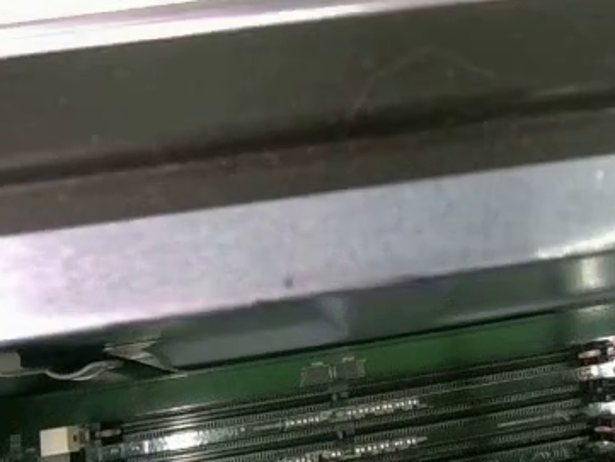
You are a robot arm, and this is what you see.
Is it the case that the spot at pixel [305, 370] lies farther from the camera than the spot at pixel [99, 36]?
No.
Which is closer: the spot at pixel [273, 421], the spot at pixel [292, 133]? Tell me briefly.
Looks like the spot at pixel [292, 133].
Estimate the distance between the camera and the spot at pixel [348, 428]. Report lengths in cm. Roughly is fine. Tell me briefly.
Close to 18 centimetres.
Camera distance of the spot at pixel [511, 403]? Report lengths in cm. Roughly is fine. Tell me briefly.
Roughly 18 centimetres.
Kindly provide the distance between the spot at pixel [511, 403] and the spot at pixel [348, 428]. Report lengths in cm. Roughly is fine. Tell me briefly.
5 centimetres
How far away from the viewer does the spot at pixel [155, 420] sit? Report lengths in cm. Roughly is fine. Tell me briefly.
Roughly 19 centimetres from the viewpoint.
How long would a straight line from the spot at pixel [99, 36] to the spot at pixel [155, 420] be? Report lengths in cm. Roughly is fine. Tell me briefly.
Somewhere around 13 centimetres.
